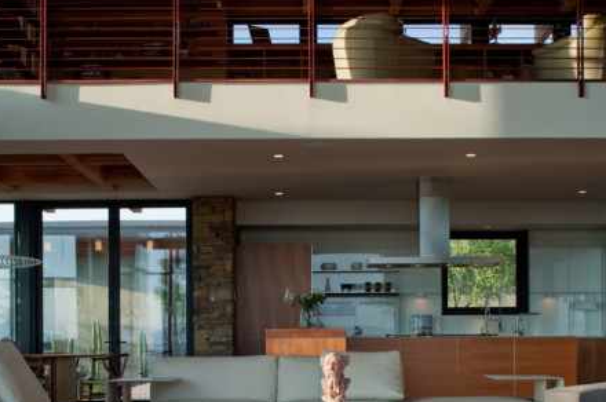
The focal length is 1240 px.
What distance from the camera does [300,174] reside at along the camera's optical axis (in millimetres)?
12187

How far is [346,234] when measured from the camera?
15.7 metres

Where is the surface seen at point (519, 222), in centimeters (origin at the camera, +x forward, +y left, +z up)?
(1503, -265, -26)

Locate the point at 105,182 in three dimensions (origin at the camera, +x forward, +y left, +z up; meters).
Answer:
(13.82, 2.15, 0.21)

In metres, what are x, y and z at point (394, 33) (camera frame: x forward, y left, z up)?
(10.63, -0.79, 1.44)

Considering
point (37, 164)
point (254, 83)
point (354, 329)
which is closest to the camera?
point (254, 83)

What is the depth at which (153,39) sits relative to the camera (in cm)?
1333

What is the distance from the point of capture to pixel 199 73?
14.1m

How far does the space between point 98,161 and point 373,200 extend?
3.41 metres

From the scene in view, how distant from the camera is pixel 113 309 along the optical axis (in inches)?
581

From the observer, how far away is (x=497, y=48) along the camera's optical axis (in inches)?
569

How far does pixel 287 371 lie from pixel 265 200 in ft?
22.0

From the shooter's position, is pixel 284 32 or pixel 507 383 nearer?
pixel 507 383

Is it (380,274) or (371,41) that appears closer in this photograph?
(371,41)

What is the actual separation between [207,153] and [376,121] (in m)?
1.70

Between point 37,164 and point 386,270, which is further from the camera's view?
point 386,270

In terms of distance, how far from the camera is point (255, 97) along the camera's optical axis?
9892 mm

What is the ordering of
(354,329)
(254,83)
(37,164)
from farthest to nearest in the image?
(354,329), (37,164), (254,83)

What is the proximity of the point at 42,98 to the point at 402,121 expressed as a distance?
2838mm

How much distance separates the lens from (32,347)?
14634 millimetres

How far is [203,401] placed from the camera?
8028 millimetres

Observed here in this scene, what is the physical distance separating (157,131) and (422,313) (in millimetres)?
6669

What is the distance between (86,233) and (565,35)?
20.2ft
